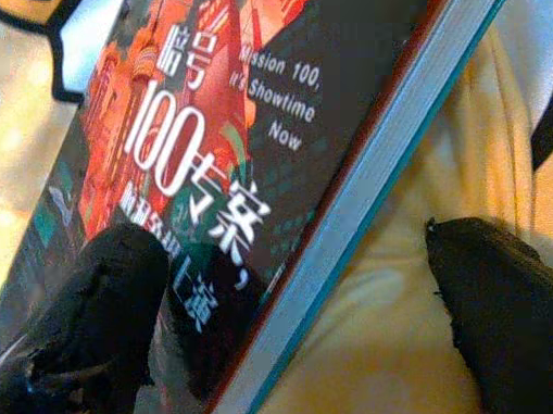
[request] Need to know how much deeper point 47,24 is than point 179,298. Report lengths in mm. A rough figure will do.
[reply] 89 millimeters.
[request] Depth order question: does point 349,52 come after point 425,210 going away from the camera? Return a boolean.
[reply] False
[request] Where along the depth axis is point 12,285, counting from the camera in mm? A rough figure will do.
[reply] 195 millimeters.
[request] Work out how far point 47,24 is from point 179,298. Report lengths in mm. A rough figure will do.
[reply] 153 millimeters.
